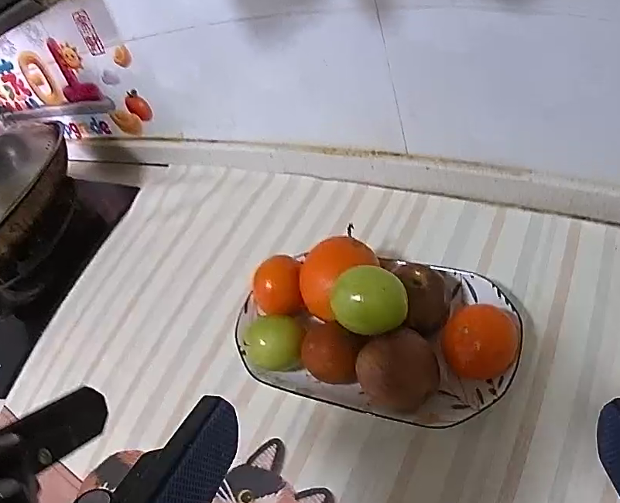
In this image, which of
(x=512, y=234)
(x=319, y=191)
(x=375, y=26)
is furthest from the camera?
(x=319, y=191)

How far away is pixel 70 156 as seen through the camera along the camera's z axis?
96.0cm

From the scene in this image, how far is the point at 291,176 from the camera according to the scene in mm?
659

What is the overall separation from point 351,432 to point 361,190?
0.31m

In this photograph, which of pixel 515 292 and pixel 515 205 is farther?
pixel 515 205

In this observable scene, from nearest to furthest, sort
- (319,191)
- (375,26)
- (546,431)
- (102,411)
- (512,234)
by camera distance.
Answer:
(102,411)
(546,431)
(375,26)
(512,234)
(319,191)

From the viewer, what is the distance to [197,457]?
9.6 cm

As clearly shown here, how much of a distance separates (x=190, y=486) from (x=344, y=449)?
0.33 metres

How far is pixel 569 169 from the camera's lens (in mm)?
444

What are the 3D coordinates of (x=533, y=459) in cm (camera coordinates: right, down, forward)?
(17.5, 17.1, 33.3)

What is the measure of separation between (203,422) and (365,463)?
321 millimetres

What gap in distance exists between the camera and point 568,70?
361 millimetres

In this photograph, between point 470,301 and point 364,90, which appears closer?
point 470,301

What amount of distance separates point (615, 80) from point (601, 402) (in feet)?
0.94

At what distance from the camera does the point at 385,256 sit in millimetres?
519

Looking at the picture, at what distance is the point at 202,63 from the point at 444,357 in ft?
1.52

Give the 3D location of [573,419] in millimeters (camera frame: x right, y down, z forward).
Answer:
(216, 143, 340)

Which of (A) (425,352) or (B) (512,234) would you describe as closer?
(A) (425,352)

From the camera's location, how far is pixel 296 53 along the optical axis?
19.79 inches

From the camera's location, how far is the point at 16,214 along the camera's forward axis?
1.927 feet

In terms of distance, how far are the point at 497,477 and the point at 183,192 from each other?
0.58 metres

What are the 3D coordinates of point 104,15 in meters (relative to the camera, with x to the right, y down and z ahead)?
(-0.310, -0.331, 0.583)

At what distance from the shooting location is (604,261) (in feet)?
1.39
